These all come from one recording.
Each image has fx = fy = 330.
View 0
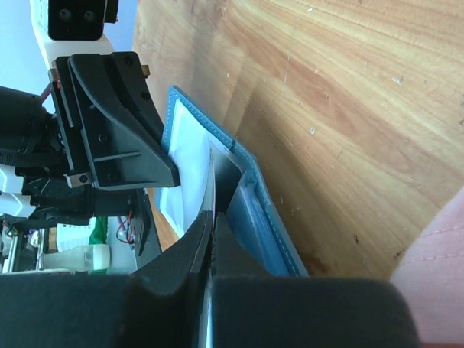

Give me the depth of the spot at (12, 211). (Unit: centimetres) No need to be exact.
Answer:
41
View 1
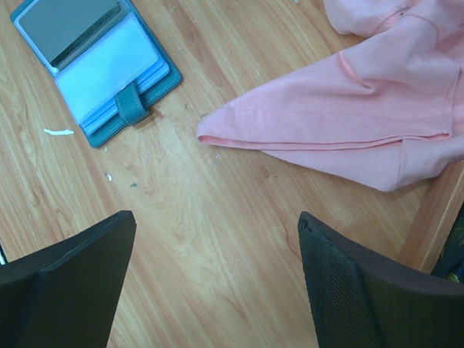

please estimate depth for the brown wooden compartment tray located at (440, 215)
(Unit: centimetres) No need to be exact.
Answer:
20
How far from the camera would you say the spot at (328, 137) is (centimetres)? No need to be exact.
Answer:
25
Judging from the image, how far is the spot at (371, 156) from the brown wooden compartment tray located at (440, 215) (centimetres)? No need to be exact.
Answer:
5
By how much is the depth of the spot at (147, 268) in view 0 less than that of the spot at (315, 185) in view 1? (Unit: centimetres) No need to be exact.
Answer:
17
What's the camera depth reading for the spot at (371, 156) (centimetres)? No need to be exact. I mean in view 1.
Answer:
22
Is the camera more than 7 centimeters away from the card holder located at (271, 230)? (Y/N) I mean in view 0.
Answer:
Y
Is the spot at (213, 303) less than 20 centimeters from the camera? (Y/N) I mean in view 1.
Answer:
N
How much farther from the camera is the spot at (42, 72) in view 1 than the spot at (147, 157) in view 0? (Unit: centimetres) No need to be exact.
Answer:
10
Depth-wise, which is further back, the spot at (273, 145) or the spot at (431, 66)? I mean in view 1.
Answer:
spot at (273, 145)
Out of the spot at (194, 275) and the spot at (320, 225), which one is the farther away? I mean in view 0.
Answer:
spot at (320, 225)
